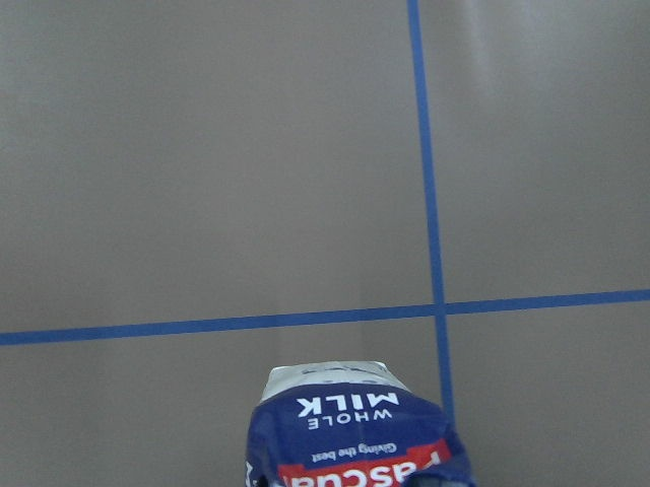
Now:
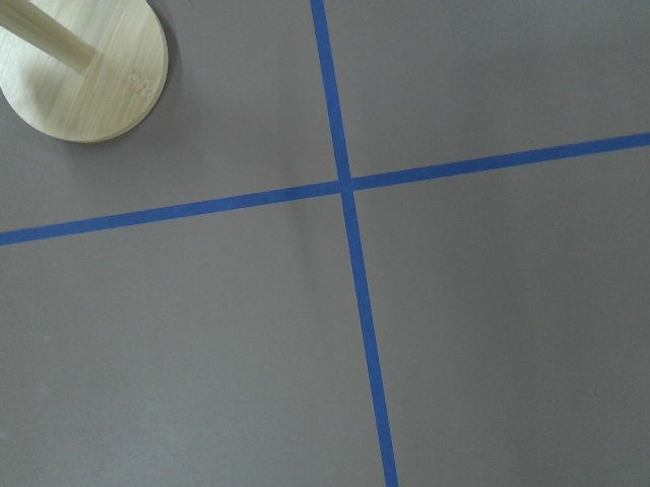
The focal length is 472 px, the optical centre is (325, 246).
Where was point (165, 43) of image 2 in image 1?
out of view
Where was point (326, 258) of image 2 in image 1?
out of view
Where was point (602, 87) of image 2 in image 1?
[215, 273]
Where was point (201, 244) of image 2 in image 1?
out of view
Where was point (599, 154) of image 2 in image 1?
[207, 333]
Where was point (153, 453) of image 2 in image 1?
out of view
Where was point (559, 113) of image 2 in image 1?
[172, 292]
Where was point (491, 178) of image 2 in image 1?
[101, 347]
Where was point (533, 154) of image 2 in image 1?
[144, 328]
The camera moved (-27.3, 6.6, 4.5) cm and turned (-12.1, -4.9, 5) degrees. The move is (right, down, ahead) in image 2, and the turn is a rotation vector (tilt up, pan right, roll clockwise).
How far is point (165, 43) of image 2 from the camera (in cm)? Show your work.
Match in image 1: out of view, so can't triangulate
Depth by eye ≈ 35.1 cm
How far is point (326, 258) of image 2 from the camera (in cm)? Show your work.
Match in image 1: out of view, so can't triangulate
Depth by eye ≈ 37.0 cm
